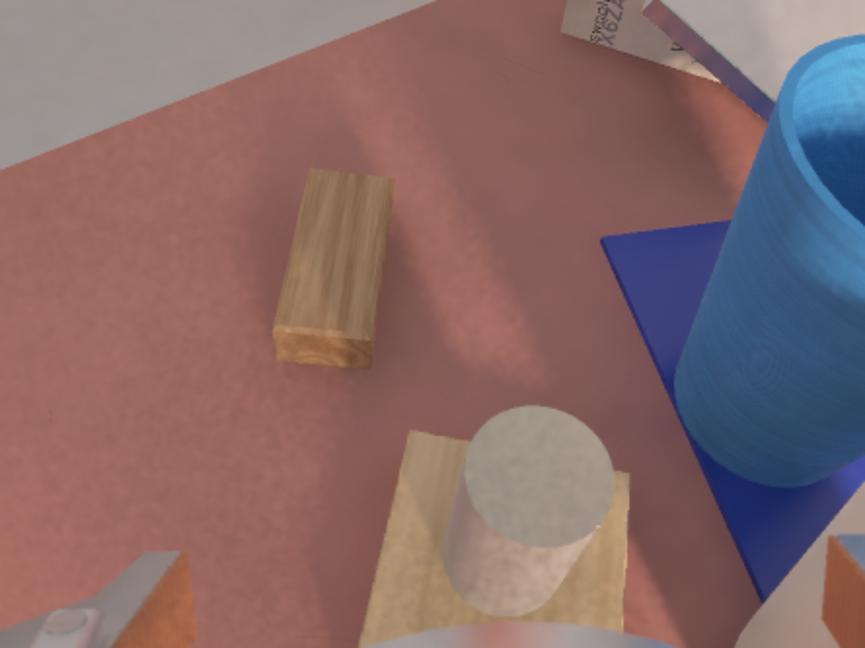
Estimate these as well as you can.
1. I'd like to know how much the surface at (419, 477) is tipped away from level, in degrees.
0
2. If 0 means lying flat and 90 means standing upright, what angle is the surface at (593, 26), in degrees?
90
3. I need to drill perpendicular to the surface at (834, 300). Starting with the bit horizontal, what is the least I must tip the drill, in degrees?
7
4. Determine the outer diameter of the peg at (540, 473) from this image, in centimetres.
3
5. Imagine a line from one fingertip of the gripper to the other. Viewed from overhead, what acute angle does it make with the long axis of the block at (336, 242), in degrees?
88
